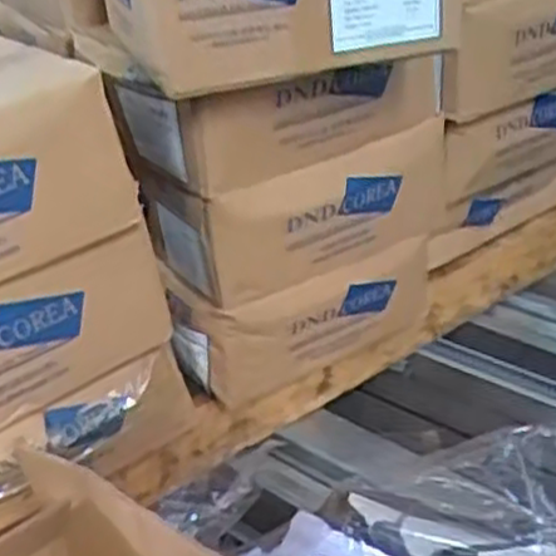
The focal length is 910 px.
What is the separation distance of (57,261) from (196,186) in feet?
0.540

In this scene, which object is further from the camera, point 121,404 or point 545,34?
point 545,34

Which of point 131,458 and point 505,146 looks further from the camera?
point 505,146

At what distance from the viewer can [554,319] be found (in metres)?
1.278

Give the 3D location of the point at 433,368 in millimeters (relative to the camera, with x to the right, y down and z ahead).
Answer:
(205, 119, 1195)

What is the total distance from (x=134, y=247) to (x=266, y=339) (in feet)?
0.715

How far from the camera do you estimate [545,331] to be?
125.5cm

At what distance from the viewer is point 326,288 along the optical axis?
99.9cm

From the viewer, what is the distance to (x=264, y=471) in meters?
1.029

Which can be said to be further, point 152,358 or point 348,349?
point 348,349

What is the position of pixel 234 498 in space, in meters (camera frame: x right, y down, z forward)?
(-0.044, 0.223, 0.912)

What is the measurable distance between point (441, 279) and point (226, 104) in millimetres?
485

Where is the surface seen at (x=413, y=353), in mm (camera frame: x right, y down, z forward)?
(181, 101, 1213)

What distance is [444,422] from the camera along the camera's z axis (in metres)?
1.128

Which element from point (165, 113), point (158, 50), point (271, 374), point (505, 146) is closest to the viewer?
point (158, 50)

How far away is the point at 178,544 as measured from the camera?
2.267 ft

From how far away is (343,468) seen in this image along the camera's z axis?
3.342 feet

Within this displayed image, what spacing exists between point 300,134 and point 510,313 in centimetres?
56.0

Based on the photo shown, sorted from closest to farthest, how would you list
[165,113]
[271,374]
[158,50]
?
[158,50] < [165,113] < [271,374]

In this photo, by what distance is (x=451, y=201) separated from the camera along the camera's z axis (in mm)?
1135

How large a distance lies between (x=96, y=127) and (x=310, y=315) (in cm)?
34.9

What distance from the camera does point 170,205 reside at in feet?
3.078

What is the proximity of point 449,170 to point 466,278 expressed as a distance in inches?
8.07
